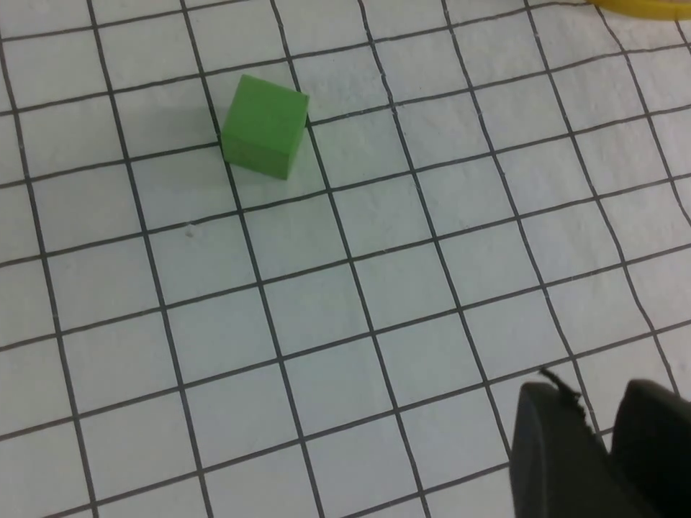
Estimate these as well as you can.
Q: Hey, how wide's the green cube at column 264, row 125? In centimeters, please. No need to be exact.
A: The true width of the green cube at column 264, row 125 is 4 centimeters.
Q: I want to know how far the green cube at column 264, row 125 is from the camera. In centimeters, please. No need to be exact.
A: Measured from the camera, the green cube at column 264, row 125 is 32 centimeters away.
